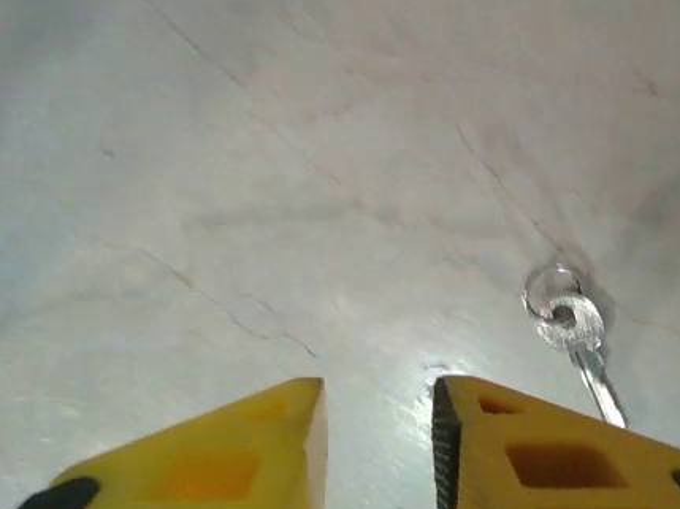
For alignment with the key, is a rightward move of the end effector required? True or false? -> True.
Please estimate how far the key lies ahead of the gripper tips along its pointing axis. [cm] -> 4.7 cm.
